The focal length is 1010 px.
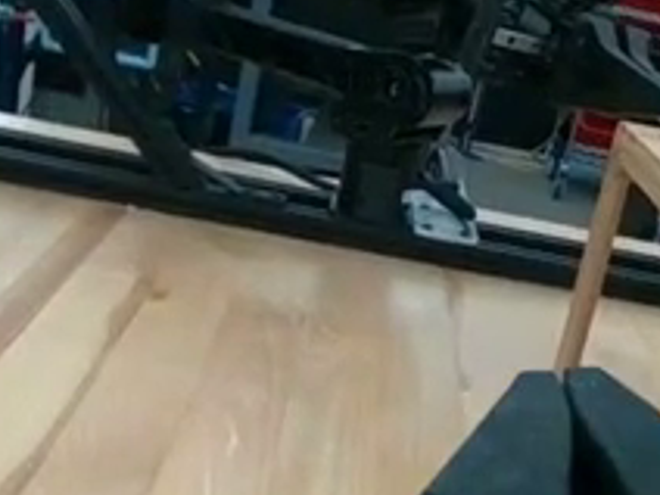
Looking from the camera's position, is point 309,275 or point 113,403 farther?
point 309,275

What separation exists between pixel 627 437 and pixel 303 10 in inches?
28.24

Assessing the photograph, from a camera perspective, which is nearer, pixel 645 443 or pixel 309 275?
pixel 645 443

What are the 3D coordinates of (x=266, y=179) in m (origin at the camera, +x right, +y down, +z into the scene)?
(-0.050, -0.057, 0.857)

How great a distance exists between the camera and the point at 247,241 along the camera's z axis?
73.9 cm

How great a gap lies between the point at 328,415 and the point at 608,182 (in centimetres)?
18.7

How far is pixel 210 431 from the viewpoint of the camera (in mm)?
477

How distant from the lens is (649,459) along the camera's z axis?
7.9 cm

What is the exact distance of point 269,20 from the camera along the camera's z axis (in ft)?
2.55

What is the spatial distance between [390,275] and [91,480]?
13.34 inches

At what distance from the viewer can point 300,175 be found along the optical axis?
879 mm

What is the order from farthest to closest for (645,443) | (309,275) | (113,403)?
(309,275)
(113,403)
(645,443)

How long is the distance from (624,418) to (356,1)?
686 millimetres

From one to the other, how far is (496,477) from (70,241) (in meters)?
0.62

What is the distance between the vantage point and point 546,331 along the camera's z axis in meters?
0.68

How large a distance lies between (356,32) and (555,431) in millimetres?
711

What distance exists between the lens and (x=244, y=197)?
758mm

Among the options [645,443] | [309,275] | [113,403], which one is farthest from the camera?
[309,275]

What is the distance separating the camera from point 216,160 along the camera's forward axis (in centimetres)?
92.7

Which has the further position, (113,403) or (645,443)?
(113,403)

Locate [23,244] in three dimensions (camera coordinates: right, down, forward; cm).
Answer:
(-18.8, -0.2, 65.4)

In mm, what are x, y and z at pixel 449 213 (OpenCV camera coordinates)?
(97, -27, 796)

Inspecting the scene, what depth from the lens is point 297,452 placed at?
0.47 metres
